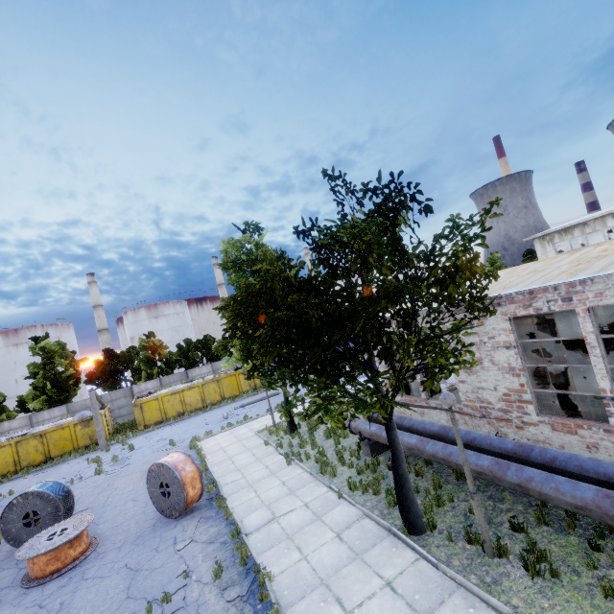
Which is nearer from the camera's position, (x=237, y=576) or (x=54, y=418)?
(x=237, y=576)

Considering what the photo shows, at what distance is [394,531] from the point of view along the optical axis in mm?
7594

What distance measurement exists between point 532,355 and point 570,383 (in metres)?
9.16

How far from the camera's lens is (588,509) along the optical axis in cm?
568

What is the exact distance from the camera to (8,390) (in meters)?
51.7

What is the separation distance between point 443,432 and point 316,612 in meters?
5.94

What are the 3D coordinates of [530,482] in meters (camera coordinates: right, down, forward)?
(4.79, 3.76, 6.59)

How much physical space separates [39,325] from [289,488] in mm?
64449

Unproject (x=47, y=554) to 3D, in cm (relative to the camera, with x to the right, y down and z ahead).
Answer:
(-810, 774, 958)

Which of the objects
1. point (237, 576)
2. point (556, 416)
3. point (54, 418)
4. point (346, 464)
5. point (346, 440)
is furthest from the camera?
point (54, 418)

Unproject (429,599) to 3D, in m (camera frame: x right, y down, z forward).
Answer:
(2.33, 5.56, 5.84)

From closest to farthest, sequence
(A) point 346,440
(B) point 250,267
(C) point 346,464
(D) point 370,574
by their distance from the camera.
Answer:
(D) point 370,574, (C) point 346,464, (A) point 346,440, (B) point 250,267

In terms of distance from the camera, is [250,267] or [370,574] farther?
[250,267]

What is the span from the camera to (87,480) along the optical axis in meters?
17.8

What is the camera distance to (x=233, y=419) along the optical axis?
23000 mm

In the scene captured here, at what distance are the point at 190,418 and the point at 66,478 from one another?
9332 mm

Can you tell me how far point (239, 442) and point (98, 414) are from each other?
46.0 feet

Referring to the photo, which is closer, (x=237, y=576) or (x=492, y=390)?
(x=237, y=576)

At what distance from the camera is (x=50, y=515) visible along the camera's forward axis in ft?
38.7

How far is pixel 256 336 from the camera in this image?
635 centimetres

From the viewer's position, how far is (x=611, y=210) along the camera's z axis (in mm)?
22922

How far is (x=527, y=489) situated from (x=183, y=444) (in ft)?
62.7

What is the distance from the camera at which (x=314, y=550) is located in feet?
25.7
